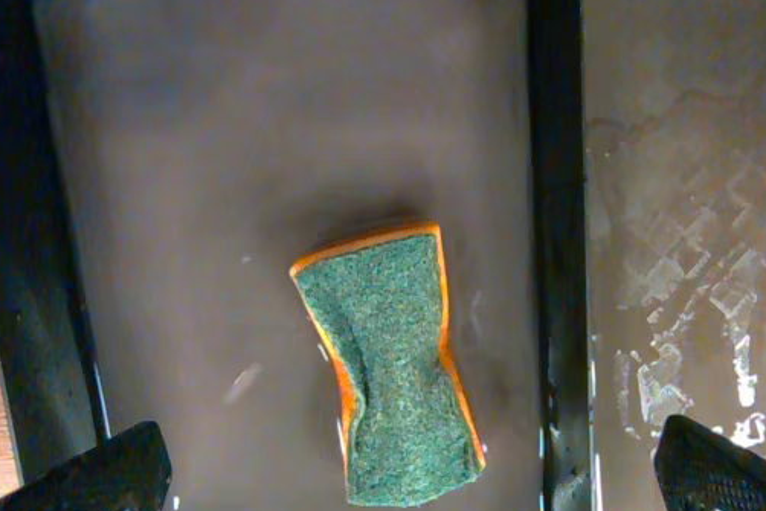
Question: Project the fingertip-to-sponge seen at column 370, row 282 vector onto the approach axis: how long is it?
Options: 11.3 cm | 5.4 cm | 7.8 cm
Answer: 7.8 cm

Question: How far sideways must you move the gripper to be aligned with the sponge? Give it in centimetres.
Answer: left by 1.5 cm

